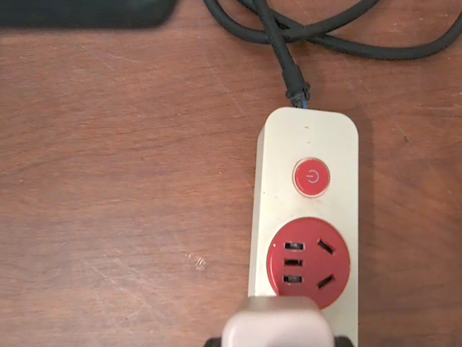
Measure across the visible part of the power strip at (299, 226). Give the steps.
Actual span ≈ 4.7 cm
Edges: (252, 226), (358, 226)
Span in the image = 358 - 252 = 106 px
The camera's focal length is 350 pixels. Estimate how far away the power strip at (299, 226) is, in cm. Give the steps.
Distance = focal length × actual span / span in the image = 350 × 4.7 / 106 = 15.5 cm
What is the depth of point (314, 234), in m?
0.148
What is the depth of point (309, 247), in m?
0.146
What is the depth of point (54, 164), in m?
0.183
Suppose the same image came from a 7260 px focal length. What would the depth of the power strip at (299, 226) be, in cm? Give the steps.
Distance = focal length × actual span / span in the image = 7260 × 4.7 / 106 = 321.9 cm
